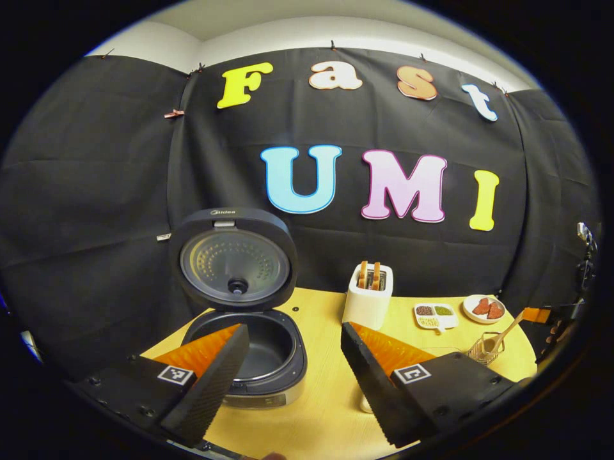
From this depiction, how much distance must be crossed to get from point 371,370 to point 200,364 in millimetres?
87

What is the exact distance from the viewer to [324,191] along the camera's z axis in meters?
0.784

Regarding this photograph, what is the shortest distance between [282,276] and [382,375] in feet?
1.107

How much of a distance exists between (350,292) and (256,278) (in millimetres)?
275

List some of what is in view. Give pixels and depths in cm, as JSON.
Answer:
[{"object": "rice cooker", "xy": [270, 347], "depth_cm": 38.8}]

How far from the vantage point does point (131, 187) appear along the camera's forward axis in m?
0.622

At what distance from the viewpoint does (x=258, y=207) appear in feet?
2.822

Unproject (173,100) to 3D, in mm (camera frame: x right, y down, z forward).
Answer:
(-712, -819, 713)

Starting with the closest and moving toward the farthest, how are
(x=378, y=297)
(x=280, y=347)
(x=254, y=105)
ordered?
(x=280, y=347), (x=378, y=297), (x=254, y=105)

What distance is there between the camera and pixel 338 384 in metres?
0.332

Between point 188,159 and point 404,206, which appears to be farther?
point 188,159

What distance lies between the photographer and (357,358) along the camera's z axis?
0.314 feet

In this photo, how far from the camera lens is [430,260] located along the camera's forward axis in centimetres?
72.2

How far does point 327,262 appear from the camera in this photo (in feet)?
2.715

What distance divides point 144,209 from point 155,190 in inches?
4.58

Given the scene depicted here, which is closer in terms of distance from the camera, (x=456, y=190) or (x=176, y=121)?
(x=456, y=190)

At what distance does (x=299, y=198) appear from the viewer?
0.810 meters

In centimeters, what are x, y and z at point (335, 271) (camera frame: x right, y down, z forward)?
(11.9, 19.3, 82.6)
